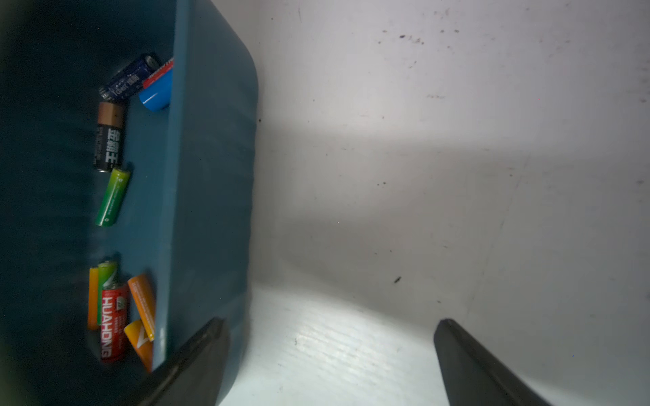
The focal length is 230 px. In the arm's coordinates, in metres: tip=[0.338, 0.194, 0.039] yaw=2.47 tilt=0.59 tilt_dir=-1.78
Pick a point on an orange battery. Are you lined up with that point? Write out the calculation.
Orange battery: pixel (138, 282)
Going straight down, the gripper lands at: (343, 304)
Error right in the image ≈ -0.144 m
Error up in the image ≈ 0.001 m
Image right, in the arm's axes = (cos(yaw), sin(yaw)) = (cos(2.47), sin(2.47)) = (-0.783, 0.622)
Image up, in the arm's axes = (-sin(yaw), cos(yaw)) = (-0.622, -0.783)
Move = error right × image right + error up × image up = -0.144 × (-0.783, 0.622) + 0.001 × (-0.622, -0.783) = (0.112, -0.090) m
New position = tip + move = (0.338, 0.194) + (0.112, -0.090) = (0.450, 0.104) m
Distance to move = √(0.112² + (-0.090)²) = 0.144 m
Lined up (within 0.02 m)? 0.144 ≥ 0.02, so no
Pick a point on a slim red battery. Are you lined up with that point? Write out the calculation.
Slim red battery: pixel (113, 295)
Going straight down, the gripper lands at: (343, 304)
Error right in the image ≈ -0.163 m
Error up in the image ≈ -0.008 m, ignoring height (the point only appears above the landing spot because of the viewpoint)
Image right, in the arm's axes = (cos(yaw), sin(yaw)) = (cos(2.47), sin(2.47)) = (-0.783, 0.622)
Image up, in the arm's axes = (-sin(yaw), cos(yaw)) = (-0.622, -0.783)
Move = error right × image right + error up × image up = -0.163 × (-0.783, 0.622) + (-0.008) × (-0.622, -0.783) = (0.133, -0.095) m
New position = tip + move = (0.338, 0.194) + (0.133, -0.095) = (0.471, 0.099) m
Distance to move = √(0.133² + (-0.095)²) = 0.163 m
Lined up (within 0.02 m)? 0.163 ≥ 0.02, so no
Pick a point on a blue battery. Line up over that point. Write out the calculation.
Blue battery: pixel (125, 85)
Going straight down, the gripper lands at: (343, 304)
Error right in the image ≈ -0.157 m
Error up in the image ≈ 0.132 m
Image right, in the arm's axes = (cos(yaw), sin(yaw)) = (cos(2.47), sin(2.47)) = (-0.783, 0.622)
Image up, in the arm's axes = (-sin(yaw), cos(yaw)) = (-0.622, -0.783)
Move = error right × image right + error up × image up = -0.157 × (-0.783, 0.622) + 0.132 × (-0.622, -0.783) = (0.041, -0.201) m
New position = tip + move = (0.338, 0.194) + (0.041, -0.201) = (0.379, -0.007) m
Distance to move = √(0.041² + (-0.201)²) = 0.205 m
Lined up before moving (within 0.02 m)? 0.205 ≥ 0.02, so no
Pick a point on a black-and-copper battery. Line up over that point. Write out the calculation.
Black-and-copper battery: pixel (109, 140)
Going straight down, the gripper lands at: (343, 304)
Error right in the image ≈ -0.172 m
Error up in the image ≈ 0.096 m
Image right, in the arm's axes = (cos(yaw), sin(yaw)) = (cos(2.47), sin(2.47)) = (-0.783, 0.622)
Image up, in the arm's axes = (-sin(yaw), cos(yaw)) = (-0.622, -0.783)
Move = error right × image right + error up × image up = -0.172 × (-0.783, 0.622) + 0.096 × (-0.622, -0.783) = (0.075, -0.182) m
New position = tip + move = (0.338, 0.194) + (0.075, -0.182) = (0.413, 0.012) m
Distance to move = √(0.075² + (-0.182)²) = 0.197 m
Lined up before moving (within 0.02 m)? 0.197 ≥ 0.02, so no
